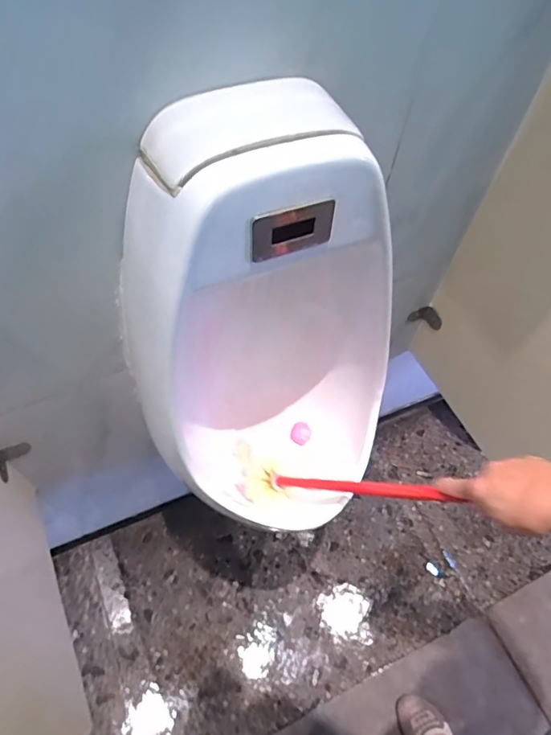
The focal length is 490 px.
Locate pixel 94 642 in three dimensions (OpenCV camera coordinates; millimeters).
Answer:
(-390, 592, 1060)

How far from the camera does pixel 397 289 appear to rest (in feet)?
2.73

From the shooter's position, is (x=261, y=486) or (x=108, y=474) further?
(x=108, y=474)

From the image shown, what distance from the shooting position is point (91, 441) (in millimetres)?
831

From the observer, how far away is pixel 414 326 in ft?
3.29

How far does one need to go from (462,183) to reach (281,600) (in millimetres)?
928

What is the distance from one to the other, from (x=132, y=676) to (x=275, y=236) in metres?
1.01

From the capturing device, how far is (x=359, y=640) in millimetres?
1082

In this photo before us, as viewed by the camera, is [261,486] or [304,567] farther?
[304,567]

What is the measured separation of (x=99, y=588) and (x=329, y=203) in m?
1.03

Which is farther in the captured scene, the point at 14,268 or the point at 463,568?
the point at 463,568

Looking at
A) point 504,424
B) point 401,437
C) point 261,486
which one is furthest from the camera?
point 401,437

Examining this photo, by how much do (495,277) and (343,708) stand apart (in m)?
0.88

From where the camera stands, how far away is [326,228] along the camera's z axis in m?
0.45

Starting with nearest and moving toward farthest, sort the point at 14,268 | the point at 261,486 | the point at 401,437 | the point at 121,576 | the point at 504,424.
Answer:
the point at 14,268 < the point at 261,486 < the point at 504,424 < the point at 121,576 < the point at 401,437

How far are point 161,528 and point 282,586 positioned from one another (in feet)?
1.03

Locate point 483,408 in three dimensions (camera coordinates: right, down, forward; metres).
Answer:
(0.379, 0.074, 0.895)

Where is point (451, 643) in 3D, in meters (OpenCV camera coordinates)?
(0.382, 0.600, 1.071)

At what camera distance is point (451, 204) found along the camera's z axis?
729 millimetres

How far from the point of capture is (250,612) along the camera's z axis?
3.614ft

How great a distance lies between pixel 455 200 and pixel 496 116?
4.76 inches

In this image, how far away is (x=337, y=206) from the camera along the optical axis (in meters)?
0.44

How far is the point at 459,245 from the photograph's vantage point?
2.560ft
